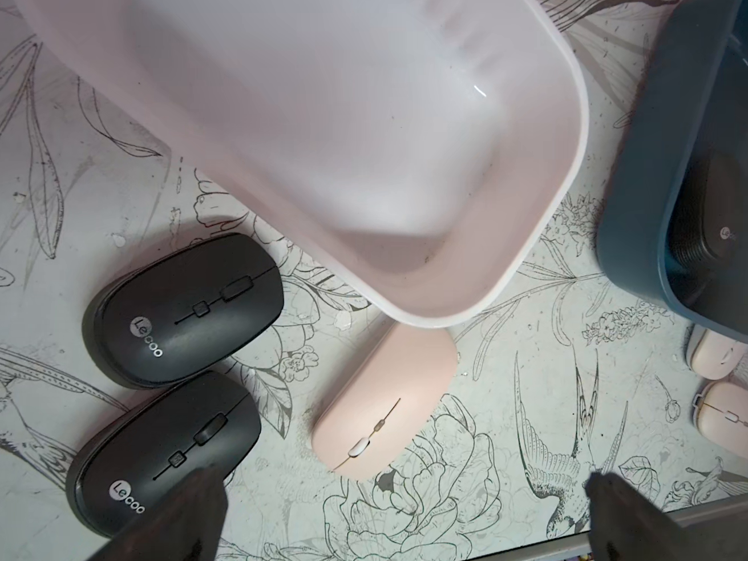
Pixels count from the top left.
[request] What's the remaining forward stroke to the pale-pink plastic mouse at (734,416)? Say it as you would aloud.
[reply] Twenty centimetres
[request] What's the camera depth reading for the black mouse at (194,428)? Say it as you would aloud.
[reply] Twenty-one centimetres
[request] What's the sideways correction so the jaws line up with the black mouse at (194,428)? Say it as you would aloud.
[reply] Eleven centimetres to the left
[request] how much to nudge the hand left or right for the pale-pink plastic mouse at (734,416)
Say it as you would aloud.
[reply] Thirty centimetres to the right
